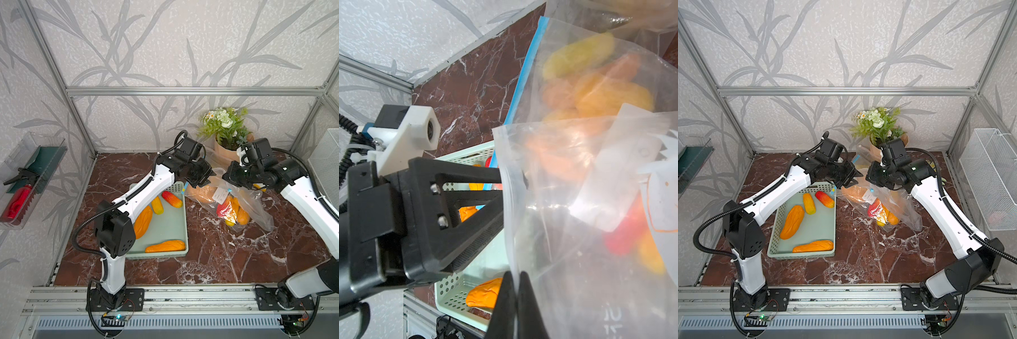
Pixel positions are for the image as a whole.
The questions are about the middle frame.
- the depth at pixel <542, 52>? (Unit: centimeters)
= 25.2
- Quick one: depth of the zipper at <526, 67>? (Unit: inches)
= 10.1
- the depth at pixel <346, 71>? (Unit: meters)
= 0.625
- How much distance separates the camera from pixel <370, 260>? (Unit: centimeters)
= 9.5
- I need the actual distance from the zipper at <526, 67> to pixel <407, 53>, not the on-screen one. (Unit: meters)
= 0.531
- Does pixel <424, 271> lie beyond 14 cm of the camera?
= No
